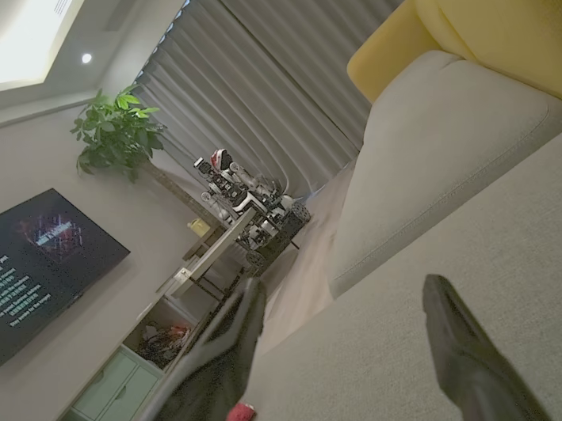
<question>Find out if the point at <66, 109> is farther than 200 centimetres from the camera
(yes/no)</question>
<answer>Yes</answer>
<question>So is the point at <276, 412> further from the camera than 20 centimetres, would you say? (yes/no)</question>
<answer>Yes</answer>
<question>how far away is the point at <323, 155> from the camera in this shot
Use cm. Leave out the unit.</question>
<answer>343</answer>
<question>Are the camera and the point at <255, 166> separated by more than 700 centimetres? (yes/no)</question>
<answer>No</answer>
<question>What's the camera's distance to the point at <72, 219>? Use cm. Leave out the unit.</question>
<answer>261</answer>
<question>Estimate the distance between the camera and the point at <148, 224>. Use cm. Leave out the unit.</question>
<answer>301</answer>
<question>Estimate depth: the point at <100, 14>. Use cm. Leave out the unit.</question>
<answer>298</answer>
